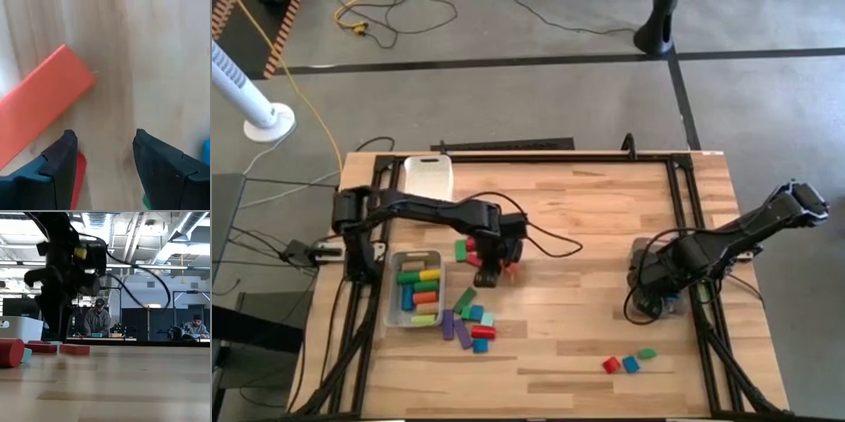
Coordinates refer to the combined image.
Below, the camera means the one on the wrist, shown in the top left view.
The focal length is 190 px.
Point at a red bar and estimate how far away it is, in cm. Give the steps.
Position in the image: (22, 112)
Edge pixels: (6, 96), (40, 133)
Apparent size = sqrt((40 - 6)^2 + (133 - 96)^2) = 50 px
Physical size: about 2.9 cm
Depth = focal length * physical size / apparent size = 190 * 2.9 / 50 = 11.0 cm
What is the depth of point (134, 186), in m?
0.158
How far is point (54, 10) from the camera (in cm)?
11.7
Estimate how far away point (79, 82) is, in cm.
11.1
